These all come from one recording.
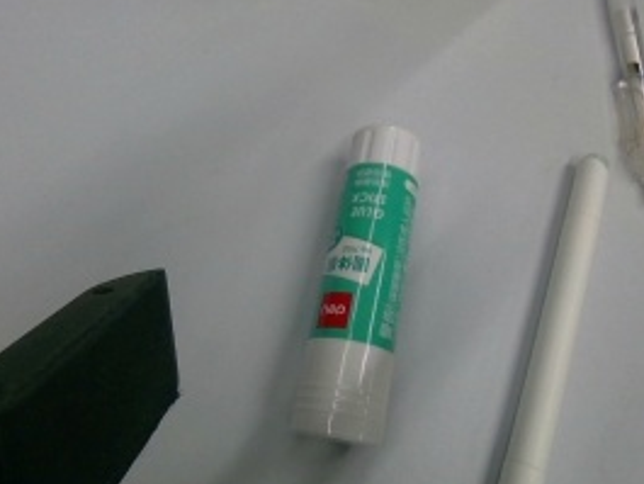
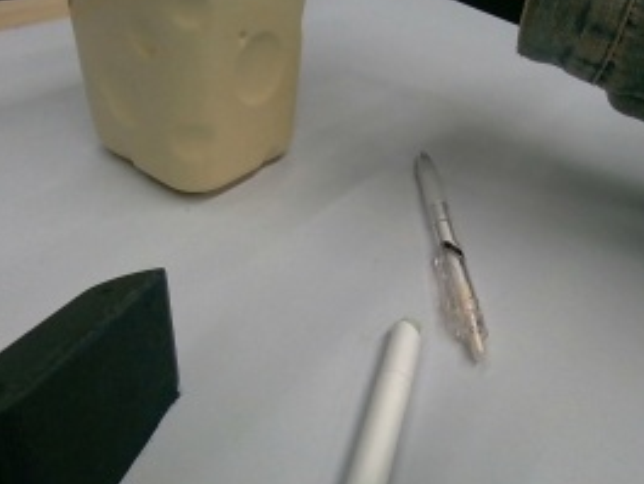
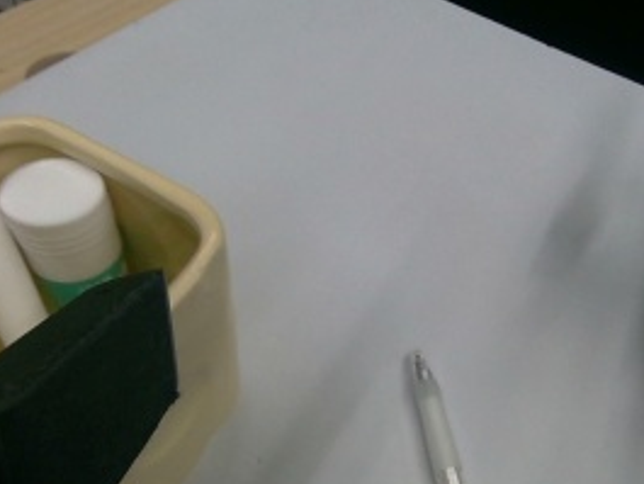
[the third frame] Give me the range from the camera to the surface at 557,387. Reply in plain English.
Somewhere near 24.1 cm.
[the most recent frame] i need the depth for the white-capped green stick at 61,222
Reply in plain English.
The depth is 14.6 cm.
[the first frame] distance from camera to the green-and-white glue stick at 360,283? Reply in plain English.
I'd say 15.4 cm.
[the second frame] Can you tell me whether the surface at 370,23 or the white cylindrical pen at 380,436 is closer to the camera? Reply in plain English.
The white cylindrical pen at 380,436 is nearer the lens.
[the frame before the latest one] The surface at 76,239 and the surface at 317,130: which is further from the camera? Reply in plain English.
The surface at 317,130, I'd say.
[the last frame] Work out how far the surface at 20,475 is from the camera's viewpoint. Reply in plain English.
The camera is 5.9 cm from the surface at 20,475.
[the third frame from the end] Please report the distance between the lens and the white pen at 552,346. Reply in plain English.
The depth is 16.8 cm.
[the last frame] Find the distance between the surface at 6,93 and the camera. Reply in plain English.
It's 32.8 cm away.
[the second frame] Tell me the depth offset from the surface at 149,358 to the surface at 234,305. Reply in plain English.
The surface at 234,305 is 14.6 cm farther back.
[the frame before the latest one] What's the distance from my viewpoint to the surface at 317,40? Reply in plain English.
44.0 cm from the camera.
